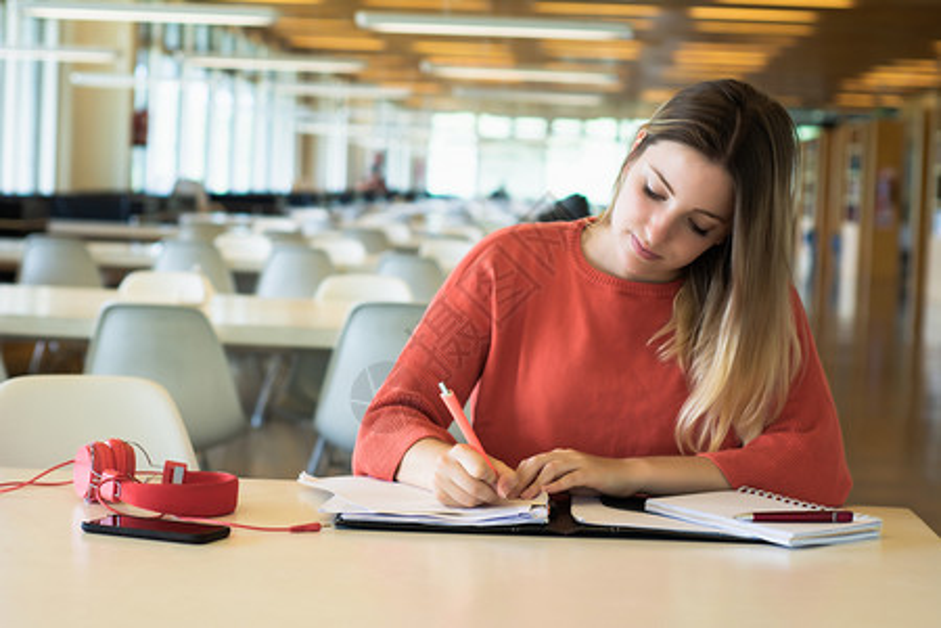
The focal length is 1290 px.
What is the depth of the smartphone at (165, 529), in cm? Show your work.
Edge pixels: (83, 521), (227, 536)
Real span across the line of sight ≈ 14.9 cm
Span in the image = √((227 − 83)² + (536 − 521)²) = 145 px
Depth = focal length × real span ÷ span in the image = 1290 × 14.9 ÷ 145 = 132.6 cm
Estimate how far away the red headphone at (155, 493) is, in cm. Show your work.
Edge pixels: (74, 464), (239, 493)
Real span across the line of sight ≈ 18.6 cm
Span in the image = √((239 − 74)² + (493 − 464)²) = 168 px
Depth = focal length × real span ÷ span in the image = 1290 × 18.6 ÷ 168 = 142.8 cm
